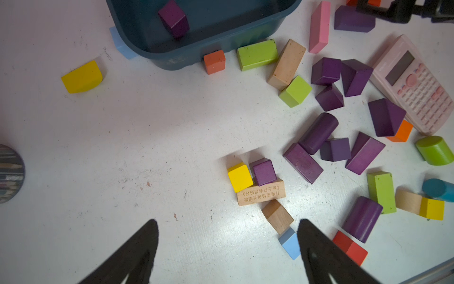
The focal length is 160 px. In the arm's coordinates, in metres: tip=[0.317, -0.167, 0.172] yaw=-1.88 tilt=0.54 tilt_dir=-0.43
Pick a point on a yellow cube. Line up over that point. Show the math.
Yellow cube: at (240, 177)
Spot straight below the gripper: (220, 180)
Error right in the image ≈ 0.026 m
Error up in the image ≈ 0.009 m
Image right, in the arm's axes = (cos(yaw), sin(yaw)) = (cos(-1.88), sin(-1.88)) = (-0.304, -0.953)
Image up, in the arm's axes = (-sin(yaw), cos(yaw)) = (0.953, -0.304)
Move = error right · image right + error up · image up = 0.026 · (-0.304, -0.953) + 0.009 · (0.953, -0.304) = (0.001, -0.028) m
New position = tip + move = (0.317, -0.167) + (0.001, -0.028) = (0.318, -0.195) m
Length of the move = √(0.001² + (-0.028)²) = 0.028 m
Lined up before moving (within 0.02 m)? 0.028 ≥ 0.02, so no
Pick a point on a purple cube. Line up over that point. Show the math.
Purple cube: at (264, 172)
Spot straight below the gripper: (220, 180)
Error right in the image ≈ 0.061 m
Error up in the image ≈ 0.015 m
Image right, in the arm's axes = (cos(yaw), sin(yaw)) = (cos(-1.88), sin(-1.88)) = (-0.304, -0.953)
Image up, in the arm's axes = (-sin(yaw), cos(yaw)) = (0.953, -0.304)
Move = error right · image right + error up · image up = 0.061 · (-0.304, -0.953) + 0.015 · (0.953, -0.304) = (-0.004, -0.063) m
New position = tip + move = (0.317, -0.167) + (-0.004, -0.063) = (0.313, -0.230) m
Length of the move = √((-0.004)² + (-0.063)²) = 0.063 m
Lined up before moving (within 0.02 m)? 0.063 ≥ 0.02, so no
